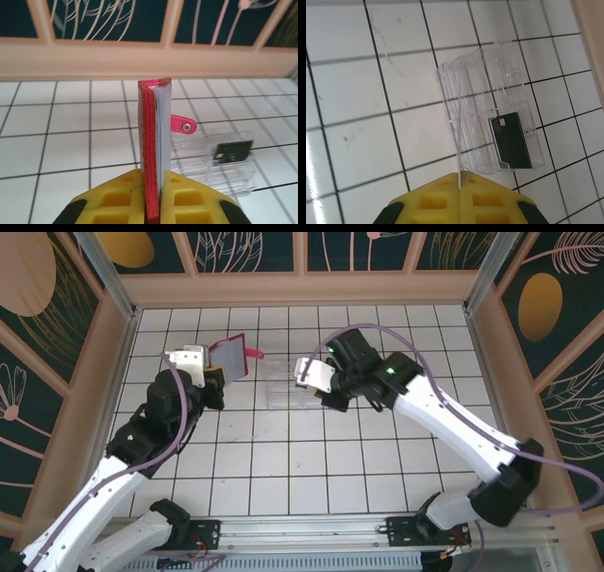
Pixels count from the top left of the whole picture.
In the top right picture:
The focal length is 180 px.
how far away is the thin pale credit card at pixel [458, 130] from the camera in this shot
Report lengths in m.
0.337 m.
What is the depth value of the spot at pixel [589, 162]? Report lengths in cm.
42.8 cm.
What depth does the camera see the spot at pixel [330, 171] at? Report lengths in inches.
10.7 in.
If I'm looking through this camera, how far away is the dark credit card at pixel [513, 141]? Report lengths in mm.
277 mm.
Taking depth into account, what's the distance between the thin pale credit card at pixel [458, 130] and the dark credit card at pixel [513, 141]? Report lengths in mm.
102 mm.
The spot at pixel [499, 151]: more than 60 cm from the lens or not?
No.
